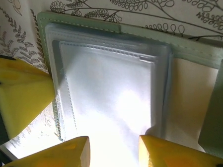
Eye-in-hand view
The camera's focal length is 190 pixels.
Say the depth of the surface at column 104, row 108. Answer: 11.2 cm
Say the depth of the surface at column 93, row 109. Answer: 11.8 cm
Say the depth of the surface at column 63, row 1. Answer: 10.2 cm
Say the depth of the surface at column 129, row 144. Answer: 11.5 cm
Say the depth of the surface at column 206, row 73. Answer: 7.4 cm
